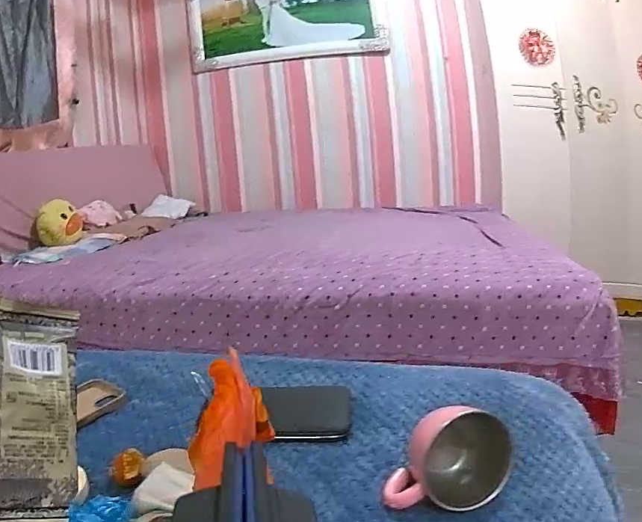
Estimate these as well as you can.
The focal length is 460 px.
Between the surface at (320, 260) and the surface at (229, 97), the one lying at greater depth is the surface at (229, 97).
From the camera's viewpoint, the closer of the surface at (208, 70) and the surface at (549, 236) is the surface at (549, 236).
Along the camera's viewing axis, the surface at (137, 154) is 2.96m out.
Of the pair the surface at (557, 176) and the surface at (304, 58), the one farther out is the surface at (304, 58).
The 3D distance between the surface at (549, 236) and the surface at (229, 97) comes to 2.20m.
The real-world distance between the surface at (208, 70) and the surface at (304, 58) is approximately 0.68m.
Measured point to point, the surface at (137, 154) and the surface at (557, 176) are 2.62m apart.
